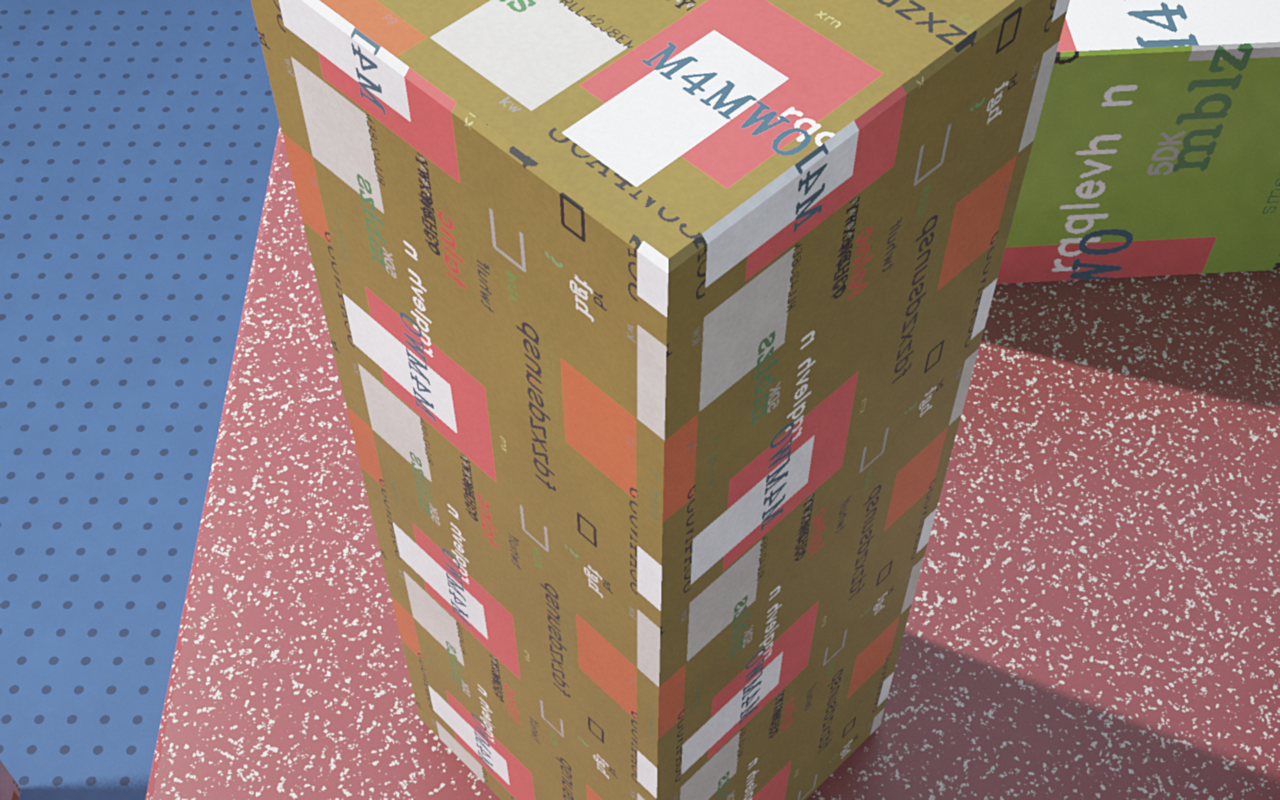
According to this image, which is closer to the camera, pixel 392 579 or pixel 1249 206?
pixel 392 579

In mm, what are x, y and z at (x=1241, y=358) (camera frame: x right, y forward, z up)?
(146, 398, 10)

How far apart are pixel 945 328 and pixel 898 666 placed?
5.53 inches

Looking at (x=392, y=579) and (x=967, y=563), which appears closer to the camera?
(x=392, y=579)

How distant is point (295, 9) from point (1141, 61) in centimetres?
22.8

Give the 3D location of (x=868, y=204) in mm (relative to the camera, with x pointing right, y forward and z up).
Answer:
(25, 181, 22)

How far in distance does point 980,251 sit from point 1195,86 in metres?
0.173

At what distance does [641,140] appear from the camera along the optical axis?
0.167 meters

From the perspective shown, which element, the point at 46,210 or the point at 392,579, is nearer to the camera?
the point at 392,579

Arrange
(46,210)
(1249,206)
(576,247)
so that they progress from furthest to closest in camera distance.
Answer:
(46,210) → (1249,206) → (576,247)

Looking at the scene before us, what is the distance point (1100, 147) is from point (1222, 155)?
0.030 meters

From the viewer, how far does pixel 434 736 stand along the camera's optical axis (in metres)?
0.337

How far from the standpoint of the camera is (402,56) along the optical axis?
0.572 ft

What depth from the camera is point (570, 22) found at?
178 millimetres

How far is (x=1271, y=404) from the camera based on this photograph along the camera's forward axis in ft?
1.277

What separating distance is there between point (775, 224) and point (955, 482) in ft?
0.720

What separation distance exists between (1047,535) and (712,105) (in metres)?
0.223

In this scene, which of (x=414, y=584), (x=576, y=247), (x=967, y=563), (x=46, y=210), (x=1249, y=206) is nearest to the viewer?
(x=576, y=247)

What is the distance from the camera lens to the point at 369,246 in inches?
8.20

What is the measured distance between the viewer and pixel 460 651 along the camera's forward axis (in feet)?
0.941

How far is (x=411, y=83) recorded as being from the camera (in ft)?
0.568

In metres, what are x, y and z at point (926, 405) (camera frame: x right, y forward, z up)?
(0.042, 0.237, -0.001)

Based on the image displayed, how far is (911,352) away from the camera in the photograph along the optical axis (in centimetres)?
22.0
